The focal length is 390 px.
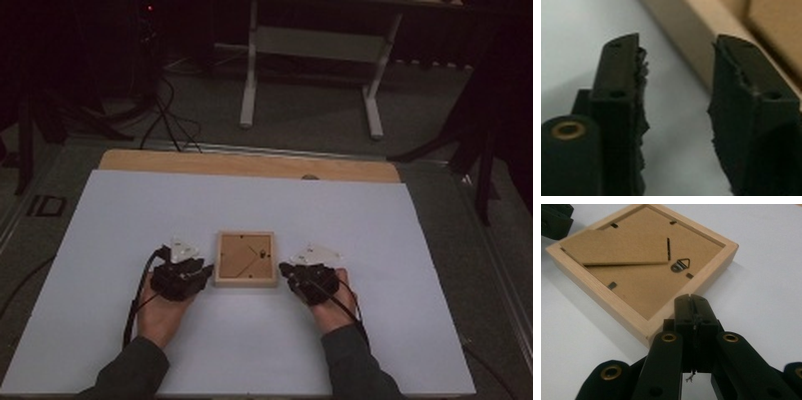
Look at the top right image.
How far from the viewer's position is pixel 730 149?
0.089 meters

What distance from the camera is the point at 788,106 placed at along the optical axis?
7.5 cm

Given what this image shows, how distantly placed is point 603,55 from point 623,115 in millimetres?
21

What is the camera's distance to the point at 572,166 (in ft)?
0.208

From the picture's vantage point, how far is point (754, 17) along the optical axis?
0.121m

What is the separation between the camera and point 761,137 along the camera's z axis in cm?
7.8

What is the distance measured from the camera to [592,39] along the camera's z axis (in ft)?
0.466

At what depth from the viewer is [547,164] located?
6.4 centimetres

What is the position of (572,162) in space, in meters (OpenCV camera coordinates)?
(-0.016, 0.010, 0.064)

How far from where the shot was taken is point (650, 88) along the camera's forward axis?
0.450 ft

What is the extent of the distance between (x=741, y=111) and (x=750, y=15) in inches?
1.94

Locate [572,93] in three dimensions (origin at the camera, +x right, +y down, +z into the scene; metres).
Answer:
(-0.034, -0.002, 0.132)

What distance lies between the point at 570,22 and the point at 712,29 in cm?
5.7

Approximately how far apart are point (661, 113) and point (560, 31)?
0.049 metres

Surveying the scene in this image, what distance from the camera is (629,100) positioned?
0.075m

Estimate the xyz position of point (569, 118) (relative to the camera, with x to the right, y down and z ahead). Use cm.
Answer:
(-2.0, 0.4, 7.4)
